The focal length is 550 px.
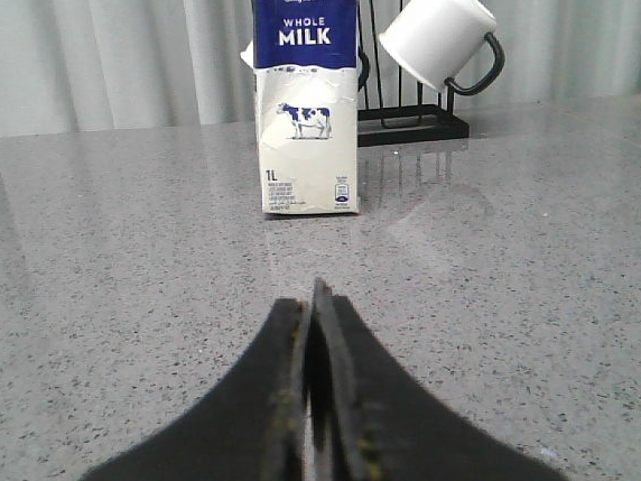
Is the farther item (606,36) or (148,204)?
(606,36)

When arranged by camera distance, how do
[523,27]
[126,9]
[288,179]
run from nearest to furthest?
[288,179]
[126,9]
[523,27]

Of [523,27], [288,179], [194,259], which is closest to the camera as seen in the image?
[194,259]

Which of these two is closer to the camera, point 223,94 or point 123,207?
point 123,207

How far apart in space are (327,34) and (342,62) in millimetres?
21

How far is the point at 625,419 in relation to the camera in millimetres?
220

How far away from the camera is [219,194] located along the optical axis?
1.600 ft

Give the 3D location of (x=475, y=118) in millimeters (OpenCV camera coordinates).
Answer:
(197, -155, 695)

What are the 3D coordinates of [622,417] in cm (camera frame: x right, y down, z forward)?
(11.6, 6.8, 22.1)

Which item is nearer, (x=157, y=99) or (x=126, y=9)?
(x=126, y=9)

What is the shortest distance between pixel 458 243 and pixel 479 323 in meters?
0.094

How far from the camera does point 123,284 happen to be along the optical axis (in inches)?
13.51

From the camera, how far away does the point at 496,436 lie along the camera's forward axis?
216 mm

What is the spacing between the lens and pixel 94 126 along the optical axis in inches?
29.70

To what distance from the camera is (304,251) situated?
0.371m

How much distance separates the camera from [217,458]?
0.062 meters

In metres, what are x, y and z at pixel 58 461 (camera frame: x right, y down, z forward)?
(-0.101, 0.085, 0.217)

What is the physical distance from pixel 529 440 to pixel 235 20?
643 millimetres

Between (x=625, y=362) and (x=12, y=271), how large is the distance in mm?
361

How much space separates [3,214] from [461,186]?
15.48 inches

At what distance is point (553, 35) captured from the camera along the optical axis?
74.6 cm

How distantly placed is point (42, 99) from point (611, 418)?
756mm

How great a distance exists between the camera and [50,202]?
492 mm
